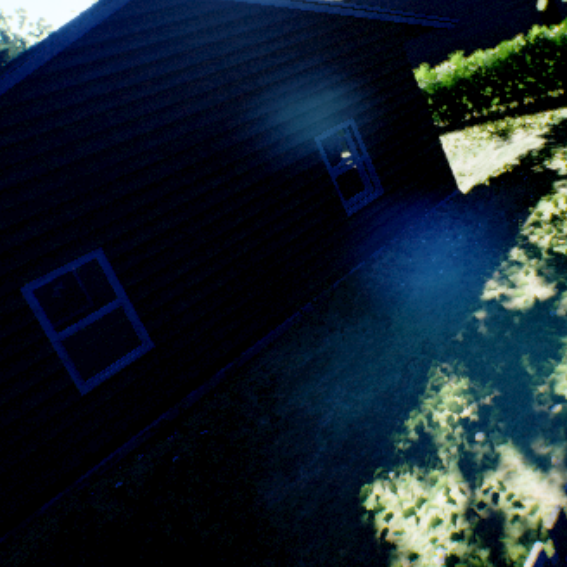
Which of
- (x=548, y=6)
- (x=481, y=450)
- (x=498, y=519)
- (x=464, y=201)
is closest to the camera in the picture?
(x=498, y=519)

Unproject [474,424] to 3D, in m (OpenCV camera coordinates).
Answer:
(1.56, 1.12, 4.59)

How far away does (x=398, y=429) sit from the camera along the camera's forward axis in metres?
5.09

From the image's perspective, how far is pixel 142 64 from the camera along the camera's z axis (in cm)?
805

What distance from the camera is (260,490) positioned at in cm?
543

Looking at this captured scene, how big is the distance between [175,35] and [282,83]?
1946 millimetres

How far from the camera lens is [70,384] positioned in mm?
7910

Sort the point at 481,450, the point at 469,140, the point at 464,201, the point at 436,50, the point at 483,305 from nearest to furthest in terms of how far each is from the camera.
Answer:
the point at 481,450
the point at 483,305
the point at 464,201
the point at 469,140
the point at 436,50

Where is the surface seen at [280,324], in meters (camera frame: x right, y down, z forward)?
(0.01, 0.61, 9.49)

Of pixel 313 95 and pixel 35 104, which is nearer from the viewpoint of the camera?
pixel 35 104

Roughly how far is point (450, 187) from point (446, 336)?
6539 mm

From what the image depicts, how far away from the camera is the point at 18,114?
24.0ft

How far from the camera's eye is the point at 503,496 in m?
3.88

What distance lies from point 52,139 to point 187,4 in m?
2.93

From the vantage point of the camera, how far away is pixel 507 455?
4.15m

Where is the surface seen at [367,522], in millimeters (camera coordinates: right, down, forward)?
(655, 1726, 4447)

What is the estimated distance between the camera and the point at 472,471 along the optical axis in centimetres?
424

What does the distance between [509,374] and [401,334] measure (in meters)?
1.76

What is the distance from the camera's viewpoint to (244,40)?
29.0 ft

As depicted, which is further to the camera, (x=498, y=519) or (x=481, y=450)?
(x=481, y=450)

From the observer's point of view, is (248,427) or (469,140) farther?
(469,140)

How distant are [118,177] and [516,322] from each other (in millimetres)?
5598

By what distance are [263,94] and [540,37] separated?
900cm
